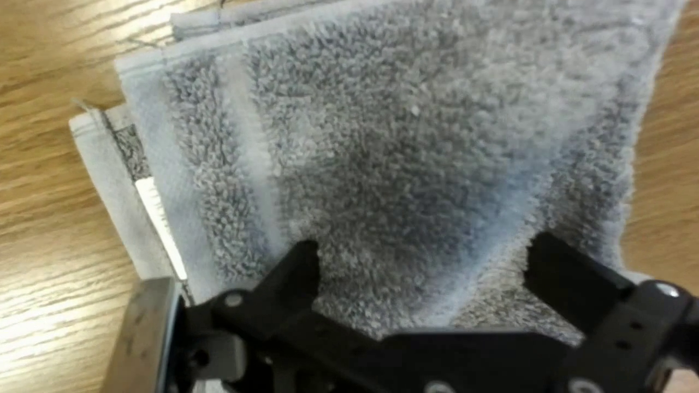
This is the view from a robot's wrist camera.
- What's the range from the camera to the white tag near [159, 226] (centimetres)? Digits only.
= 15.1
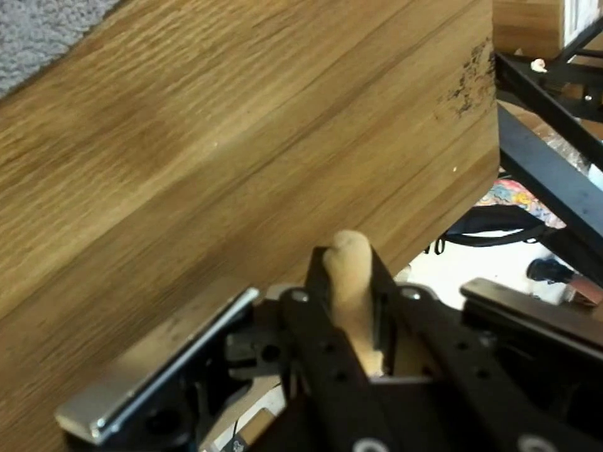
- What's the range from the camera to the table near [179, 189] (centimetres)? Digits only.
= 19.4
